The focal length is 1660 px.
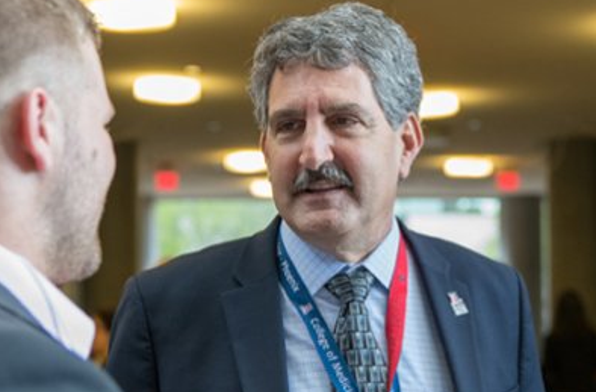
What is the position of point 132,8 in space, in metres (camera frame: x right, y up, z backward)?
(-1.12, 1.26, -11.18)

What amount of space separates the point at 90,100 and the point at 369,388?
1171 millimetres

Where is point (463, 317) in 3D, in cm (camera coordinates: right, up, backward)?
(27, -20, -272)

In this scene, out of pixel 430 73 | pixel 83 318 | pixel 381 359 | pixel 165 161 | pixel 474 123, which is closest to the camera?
pixel 83 318

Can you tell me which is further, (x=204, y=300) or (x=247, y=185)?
(x=247, y=185)

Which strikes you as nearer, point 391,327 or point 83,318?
point 83,318

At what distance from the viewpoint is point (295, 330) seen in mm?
2691

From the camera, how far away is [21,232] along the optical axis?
1445 millimetres

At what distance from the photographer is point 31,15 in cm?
146

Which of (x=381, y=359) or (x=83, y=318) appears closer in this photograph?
(x=83, y=318)

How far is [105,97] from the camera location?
157 cm

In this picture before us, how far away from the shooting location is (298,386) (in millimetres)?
2618

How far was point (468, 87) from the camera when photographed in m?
16.4

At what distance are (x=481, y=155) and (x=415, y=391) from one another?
20584 millimetres

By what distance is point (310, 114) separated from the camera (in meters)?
2.71

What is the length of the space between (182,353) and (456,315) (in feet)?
1.48

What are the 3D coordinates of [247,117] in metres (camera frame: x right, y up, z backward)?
(-0.57, 0.88, -18.55)

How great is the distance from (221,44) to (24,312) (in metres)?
12.6

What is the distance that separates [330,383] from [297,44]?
559mm

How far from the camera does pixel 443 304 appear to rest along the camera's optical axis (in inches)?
106

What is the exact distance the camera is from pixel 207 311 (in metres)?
2.75

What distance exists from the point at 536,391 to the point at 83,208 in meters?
1.46

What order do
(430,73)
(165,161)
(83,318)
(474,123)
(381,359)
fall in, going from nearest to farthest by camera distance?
(83,318)
(381,359)
(430,73)
(474,123)
(165,161)
